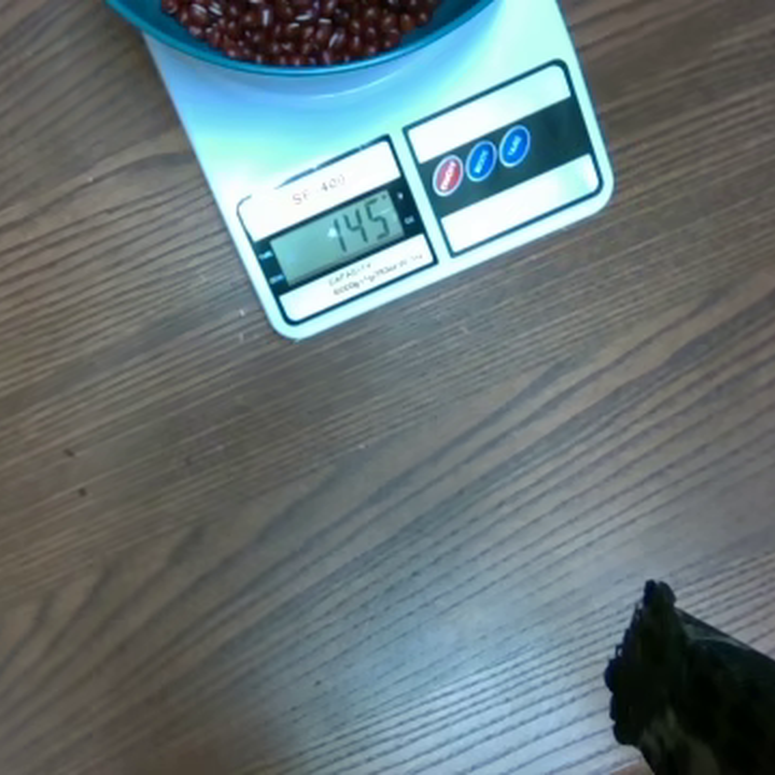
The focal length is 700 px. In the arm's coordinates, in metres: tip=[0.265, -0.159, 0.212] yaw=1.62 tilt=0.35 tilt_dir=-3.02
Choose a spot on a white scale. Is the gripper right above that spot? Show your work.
White scale: at (397, 168)
Spot straight below the gripper: (311, 414)
Gap right in the image ≈ 0.033 m
Gap up in the image ≈ 0.103 m
Image right, in the arm's axes = (cos(yaw), sin(yaw)) = (cos(1.62), sin(1.62)) = (-0.049, 0.999)
Image up, in the arm's axes = (-sin(yaw), cos(yaw)) = (-0.999, -0.049)
Move = gap right × image right + gap up × image up = 0.033 × (-0.049, 0.999) + 0.103 × (-0.999, -0.049) = (-0.105, 0.028) m
New position = tip + move = (0.265, -0.159) + (-0.105, 0.028) = (0.160, -0.131) m
Length of the move = √((-0.105)² + 0.028²) = 0.109 m
Lined up (within 0.02 m)? 0.109 ≥ 0.02, so no
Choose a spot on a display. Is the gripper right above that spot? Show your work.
Display: at (358, 227)
Spot straight below the gripper: (311, 414)
Gap right in the image ≈ 0.018 m
Gap up in the image ≈ 0.080 m
Image right, in the arm's axes = (cos(yaw), sin(yaw)) = (cos(1.62), sin(1.62)) = (-0.049, 0.999)
Image up, in the arm's axes = (-sin(yaw), cos(yaw)) = (-0.999, -0.049)
Move = gap right × image right + gap up × image up = 0.018 × (-0.049, 0.999) + 0.080 × (-0.999, -0.049) = (-0.081, 0.014) m
New position = tip + move = (0.265, -0.159) + (-0.081, 0.014) = (0.184, -0.145) m
Length of the move = √((-0.081)² + 0.014²) = 0.082 m
Lined up (within 0.02 m)? 0.082 ≥ 0.02, so no
